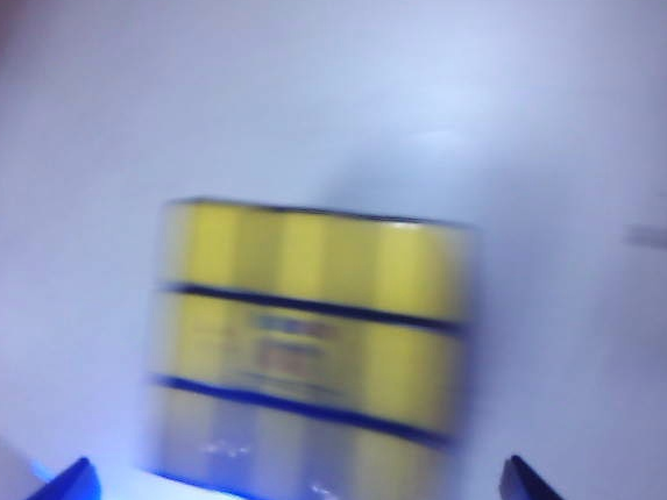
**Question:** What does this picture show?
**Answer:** It shows a blurry view of a puzzle cube with a yellow face on a pale surface.

**Question:** Find the distance between the cube @ [309, 368] and the camera. Use cm. Digits only.
**Answer:** 10.2

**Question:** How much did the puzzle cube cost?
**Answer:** I can't tell its price from the photo.

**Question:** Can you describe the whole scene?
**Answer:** A puzzle cube with its yellow face toward the camera sits on a plain, pale surface, blurred by motion. Its middle square has a faint printed logo, and a soft shadow falls beside it. Dark tips, probably the gripper's, show at the bottom left and bottom right, with a blue glow at the lower left.

